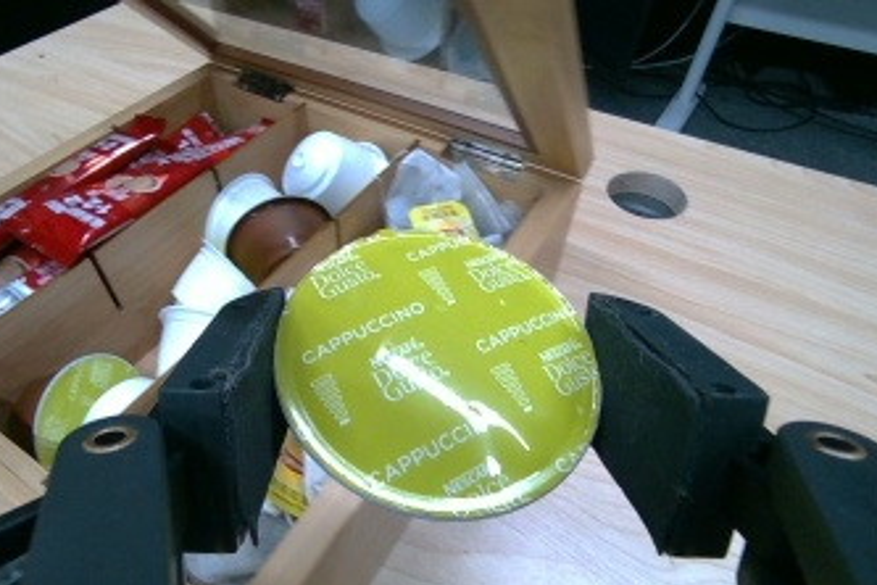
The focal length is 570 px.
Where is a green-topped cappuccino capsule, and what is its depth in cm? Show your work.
Location: (438, 375)
Endpoints: (277, 375), (596, 375)
Size in the image = 596 - 277 = 319 px
Real size ~ 4.6 cm
Distance from the camera = focal length * real size / size in the image = 570 * 4.6 / 319 = 8.2 cm
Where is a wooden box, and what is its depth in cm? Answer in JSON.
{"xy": [383, 98], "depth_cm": 27.3}
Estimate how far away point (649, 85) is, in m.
1.773
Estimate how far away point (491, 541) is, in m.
0.225
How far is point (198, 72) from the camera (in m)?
0.328
